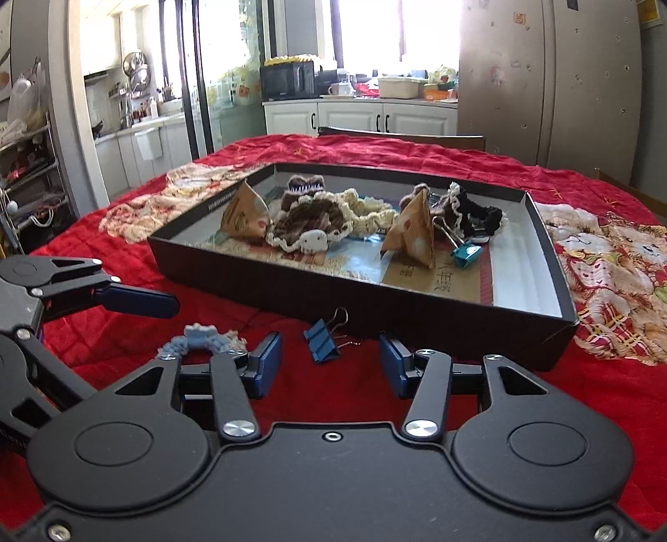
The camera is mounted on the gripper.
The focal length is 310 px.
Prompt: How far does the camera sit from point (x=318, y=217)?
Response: roughly 28.5 cm

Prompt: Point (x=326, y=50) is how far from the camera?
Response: roughly 196.7 cm

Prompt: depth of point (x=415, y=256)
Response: roughly 23.5 cm

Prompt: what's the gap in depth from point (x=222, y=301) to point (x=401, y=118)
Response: roughly 143.3 cm

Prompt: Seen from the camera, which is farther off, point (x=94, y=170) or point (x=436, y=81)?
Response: point (x=436, y=81)

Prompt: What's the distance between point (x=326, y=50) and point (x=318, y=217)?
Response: roughly 230.4 cm

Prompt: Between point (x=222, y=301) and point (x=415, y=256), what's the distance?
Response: roughly 15.2 cm

